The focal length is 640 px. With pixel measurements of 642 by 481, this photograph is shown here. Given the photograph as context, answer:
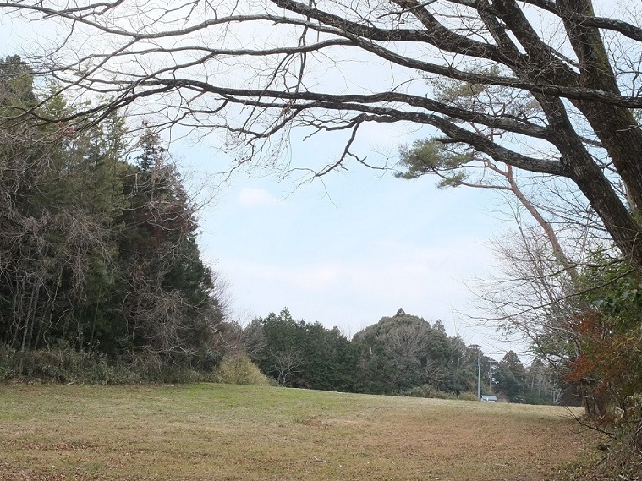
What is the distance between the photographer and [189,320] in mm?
23101

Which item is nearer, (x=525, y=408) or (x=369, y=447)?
(x=369, y=447)

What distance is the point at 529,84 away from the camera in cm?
496

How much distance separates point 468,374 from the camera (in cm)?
4094

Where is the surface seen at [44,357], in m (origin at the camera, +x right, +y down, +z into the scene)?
(-7.87, 3.32, 18.08)

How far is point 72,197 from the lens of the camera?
60.0 ft

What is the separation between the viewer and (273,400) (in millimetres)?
18972

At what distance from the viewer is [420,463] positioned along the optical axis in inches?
391

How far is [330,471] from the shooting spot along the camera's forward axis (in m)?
8.85

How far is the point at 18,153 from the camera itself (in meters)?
5.85

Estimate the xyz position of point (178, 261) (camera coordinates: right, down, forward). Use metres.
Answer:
(-5.16, 0.76, 22.98)

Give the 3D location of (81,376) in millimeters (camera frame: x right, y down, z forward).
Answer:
(-7072, 4020, 18788)

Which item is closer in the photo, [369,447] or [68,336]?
[369,447]

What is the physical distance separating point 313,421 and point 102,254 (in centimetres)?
839

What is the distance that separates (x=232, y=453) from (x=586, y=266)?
588 cm

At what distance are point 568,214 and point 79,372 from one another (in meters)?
14.2

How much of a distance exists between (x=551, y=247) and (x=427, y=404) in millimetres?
8969

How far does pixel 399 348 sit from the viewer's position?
39.1 metres

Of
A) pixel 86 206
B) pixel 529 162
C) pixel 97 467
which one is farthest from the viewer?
pixel 86 206

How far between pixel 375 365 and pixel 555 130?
107 ft

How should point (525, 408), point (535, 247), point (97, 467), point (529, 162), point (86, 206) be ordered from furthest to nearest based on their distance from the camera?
1. point (525, 408)
2. point (86, 206)
3. point (535, 247)
4. point (97, 467)
5. point (529, 162)

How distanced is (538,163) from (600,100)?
1.32m

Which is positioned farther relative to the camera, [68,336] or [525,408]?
[525,408]
